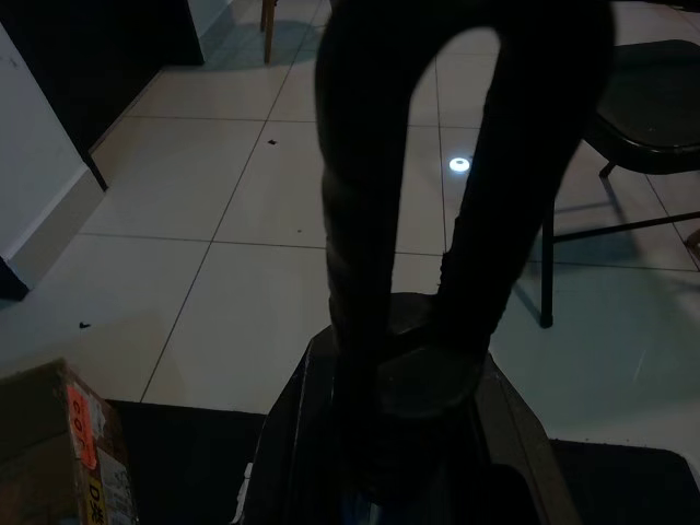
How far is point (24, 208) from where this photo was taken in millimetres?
940

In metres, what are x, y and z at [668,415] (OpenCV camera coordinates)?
(0.541, 0.265, 0.753)

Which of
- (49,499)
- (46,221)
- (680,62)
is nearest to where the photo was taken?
(49,499)

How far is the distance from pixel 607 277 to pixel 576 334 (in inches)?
6.88

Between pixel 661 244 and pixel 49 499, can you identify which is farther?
pixel 661 244

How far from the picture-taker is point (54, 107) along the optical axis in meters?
0.998

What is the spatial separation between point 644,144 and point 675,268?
0.459 meters

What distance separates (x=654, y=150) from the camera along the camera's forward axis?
0.624 metres

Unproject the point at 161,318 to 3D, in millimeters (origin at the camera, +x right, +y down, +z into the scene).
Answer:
(-380, 123, 904)

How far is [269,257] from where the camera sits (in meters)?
1.010

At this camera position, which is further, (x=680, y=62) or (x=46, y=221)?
(x=46, y=221)

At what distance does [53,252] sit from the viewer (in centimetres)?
101.0

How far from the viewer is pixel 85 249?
3.406 ft

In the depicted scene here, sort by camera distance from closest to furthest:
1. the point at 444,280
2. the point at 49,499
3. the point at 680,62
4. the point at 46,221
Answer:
the point at 444,280
the point at 49,499
the point at 680,62
the point at 46,221

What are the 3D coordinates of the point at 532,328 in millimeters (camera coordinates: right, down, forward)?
(355, 137, 862)

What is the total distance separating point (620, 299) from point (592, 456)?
0.340m

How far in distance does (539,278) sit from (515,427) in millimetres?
953

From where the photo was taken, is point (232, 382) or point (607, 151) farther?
point (232, 382)

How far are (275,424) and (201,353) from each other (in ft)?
2.770

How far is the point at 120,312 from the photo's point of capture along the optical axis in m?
0.916

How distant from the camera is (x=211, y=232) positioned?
42.09 inches

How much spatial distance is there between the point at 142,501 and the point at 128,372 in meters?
0.239

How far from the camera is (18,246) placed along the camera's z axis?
92.6 cm
